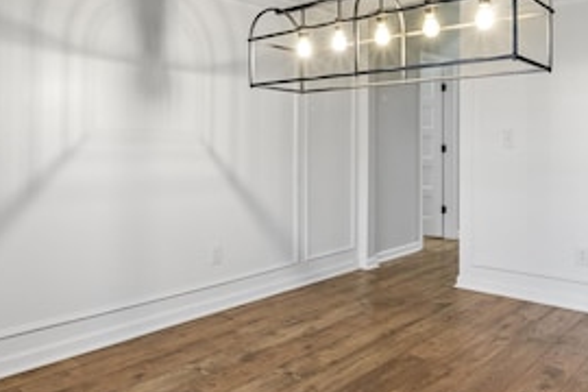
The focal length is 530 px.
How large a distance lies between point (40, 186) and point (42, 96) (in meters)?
0.48

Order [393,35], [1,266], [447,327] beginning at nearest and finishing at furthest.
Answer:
[393,35], [1,266], [447,327]

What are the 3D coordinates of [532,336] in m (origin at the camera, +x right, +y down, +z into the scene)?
(1.50, 0.86, 3.28)

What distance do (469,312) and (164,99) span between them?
257cm

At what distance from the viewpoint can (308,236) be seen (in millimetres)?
4541

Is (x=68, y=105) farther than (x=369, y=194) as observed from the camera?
No

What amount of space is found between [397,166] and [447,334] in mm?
2504

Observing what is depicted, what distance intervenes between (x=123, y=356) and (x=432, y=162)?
5.08m

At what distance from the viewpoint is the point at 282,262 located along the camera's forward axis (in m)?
4.33

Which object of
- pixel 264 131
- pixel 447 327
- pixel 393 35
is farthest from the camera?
pixel 264 131

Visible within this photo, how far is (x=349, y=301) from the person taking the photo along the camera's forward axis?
4.05 m

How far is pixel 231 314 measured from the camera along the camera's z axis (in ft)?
12.5

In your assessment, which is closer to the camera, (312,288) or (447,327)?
(447,327)

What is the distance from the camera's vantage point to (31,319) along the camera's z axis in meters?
2.94

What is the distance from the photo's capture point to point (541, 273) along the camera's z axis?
397cm

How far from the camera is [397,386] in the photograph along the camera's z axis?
2661 mm

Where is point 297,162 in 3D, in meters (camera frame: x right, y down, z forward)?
(0.04, -0.30, 4.39)

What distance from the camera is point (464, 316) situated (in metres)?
3.67

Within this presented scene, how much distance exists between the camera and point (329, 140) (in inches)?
185

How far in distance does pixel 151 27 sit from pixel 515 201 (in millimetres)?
2976

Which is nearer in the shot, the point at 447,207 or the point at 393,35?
the point at 393,35

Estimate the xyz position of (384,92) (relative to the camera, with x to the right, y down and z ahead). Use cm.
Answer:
(93, -106, 520)

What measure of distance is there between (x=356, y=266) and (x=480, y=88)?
2.01 meters
